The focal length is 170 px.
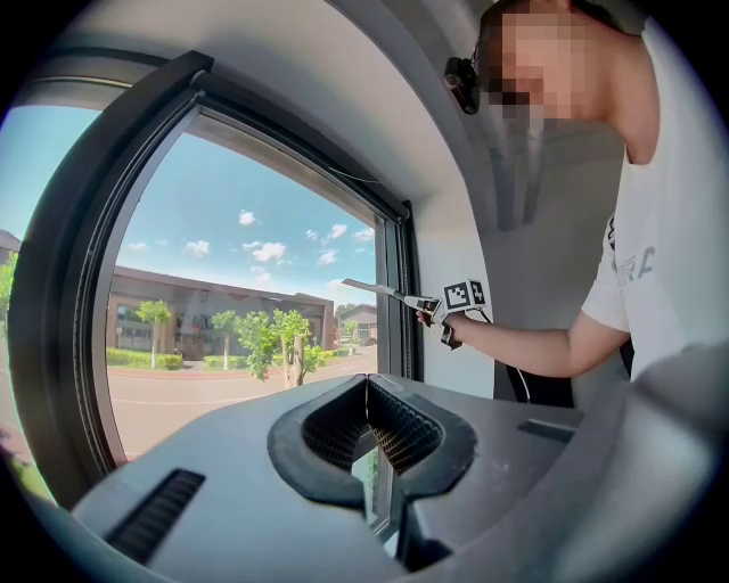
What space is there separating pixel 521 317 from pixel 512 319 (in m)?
0.077

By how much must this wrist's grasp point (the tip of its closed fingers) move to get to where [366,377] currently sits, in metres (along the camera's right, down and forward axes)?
(-0.009, 0.000, -0.010)

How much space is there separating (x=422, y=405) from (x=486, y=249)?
1.760 metres

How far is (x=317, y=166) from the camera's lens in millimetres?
412

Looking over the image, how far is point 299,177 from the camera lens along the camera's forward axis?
42.8 centimetres

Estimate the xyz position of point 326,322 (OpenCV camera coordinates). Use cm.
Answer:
(-11.9, 9.1, 48.8)

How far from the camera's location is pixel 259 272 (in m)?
0.349

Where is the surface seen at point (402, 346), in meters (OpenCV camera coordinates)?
(0.135, 0.212, 0.636)

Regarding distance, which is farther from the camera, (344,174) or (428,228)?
(428,228)

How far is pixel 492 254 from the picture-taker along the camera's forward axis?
134.7 centimetres

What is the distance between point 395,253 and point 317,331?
45.0 centimetres

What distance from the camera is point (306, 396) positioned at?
0.075 m

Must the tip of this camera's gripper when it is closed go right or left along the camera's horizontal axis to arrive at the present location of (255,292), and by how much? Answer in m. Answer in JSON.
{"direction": "left", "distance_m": 0.253}

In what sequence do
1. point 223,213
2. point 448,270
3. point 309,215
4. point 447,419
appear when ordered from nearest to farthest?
1. point 447,419
2. point 223,213
3. point 309,215
4. point 448,270

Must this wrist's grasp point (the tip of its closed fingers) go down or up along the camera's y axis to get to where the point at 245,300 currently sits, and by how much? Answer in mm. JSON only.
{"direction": "up", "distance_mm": 35}

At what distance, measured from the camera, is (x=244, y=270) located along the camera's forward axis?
323 millimetres

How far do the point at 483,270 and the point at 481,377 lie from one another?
366mm

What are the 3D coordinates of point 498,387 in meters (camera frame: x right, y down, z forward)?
(1.004, 0.741, 1.034)

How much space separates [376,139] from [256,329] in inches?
25.95

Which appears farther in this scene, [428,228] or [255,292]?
[428,228]

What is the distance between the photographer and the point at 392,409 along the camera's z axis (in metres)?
0.080

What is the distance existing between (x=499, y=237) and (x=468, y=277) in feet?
3.997

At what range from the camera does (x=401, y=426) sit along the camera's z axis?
7.2cm

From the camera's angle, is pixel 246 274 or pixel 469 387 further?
pixel 469 387

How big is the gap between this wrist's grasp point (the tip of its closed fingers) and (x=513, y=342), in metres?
0.359

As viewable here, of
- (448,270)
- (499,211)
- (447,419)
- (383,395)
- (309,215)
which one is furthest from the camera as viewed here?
(499,211)

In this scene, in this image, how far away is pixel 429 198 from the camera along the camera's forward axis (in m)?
0.702
